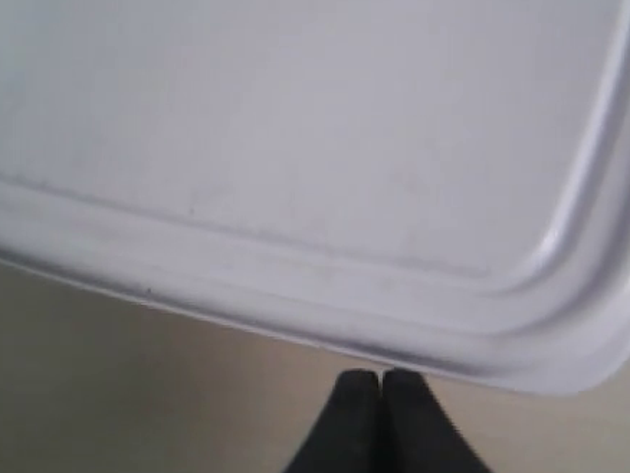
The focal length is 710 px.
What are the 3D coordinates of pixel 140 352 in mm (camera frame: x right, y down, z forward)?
(-50, 33, 208)

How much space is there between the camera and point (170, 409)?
0.655 feet

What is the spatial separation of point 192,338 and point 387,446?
0.114 m

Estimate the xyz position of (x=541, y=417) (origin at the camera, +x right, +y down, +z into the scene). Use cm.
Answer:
(5.2, 4.2, 16.2)

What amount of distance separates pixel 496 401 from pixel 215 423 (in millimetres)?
75

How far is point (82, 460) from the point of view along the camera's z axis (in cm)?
20.5

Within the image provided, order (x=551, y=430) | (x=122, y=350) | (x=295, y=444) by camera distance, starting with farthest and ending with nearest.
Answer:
(x=122, y=350) > (x=295, y=444) > (x=551, y=430)

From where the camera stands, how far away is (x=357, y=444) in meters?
0.091

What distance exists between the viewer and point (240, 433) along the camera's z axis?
0.190 m

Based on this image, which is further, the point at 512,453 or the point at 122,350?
the point at 122,350

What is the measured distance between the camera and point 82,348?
21.6 centimetres

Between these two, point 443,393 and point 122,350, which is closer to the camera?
point 443,393

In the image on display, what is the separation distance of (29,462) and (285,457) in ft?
0.259

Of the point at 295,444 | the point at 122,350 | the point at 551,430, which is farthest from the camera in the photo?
the point at 122,350

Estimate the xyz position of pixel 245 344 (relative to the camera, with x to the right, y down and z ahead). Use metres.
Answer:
(-0.019, 0.029, 0.197)

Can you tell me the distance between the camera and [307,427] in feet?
0.602

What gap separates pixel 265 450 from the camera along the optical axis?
0.186 meters

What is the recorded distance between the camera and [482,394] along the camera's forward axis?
0.553 ft

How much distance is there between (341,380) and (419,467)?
29mm

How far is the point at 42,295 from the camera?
0.227 meters

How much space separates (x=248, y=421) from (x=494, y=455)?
0.212 ft

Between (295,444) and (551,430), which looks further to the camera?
(295,444)
